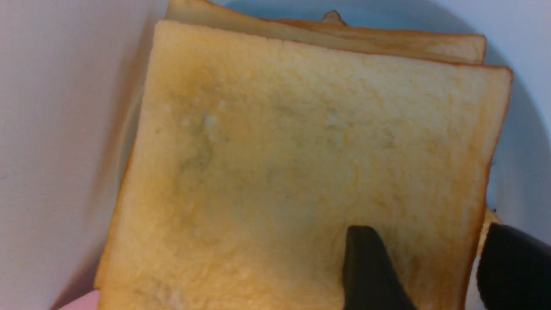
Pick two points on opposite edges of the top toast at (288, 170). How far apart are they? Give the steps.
Actual size ≈ 10.7 cm
Edge pixels: (133, 148), (485, 198)
Apparent size = √((485 − 133)² + (198 − 148)²) = 356 px
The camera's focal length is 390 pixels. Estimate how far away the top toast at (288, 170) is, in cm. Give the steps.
Depth = focal length × actual size / apparent size = 390 × 10.7 / 356 = 11.7 cm
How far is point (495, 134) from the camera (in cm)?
11.5
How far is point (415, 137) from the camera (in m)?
0.12
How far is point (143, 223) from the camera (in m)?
0.12
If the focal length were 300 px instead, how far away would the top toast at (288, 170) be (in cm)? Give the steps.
Depth = focal length × actual size / apparent size = 300 × 10.7 / 356 = 9.0 cm
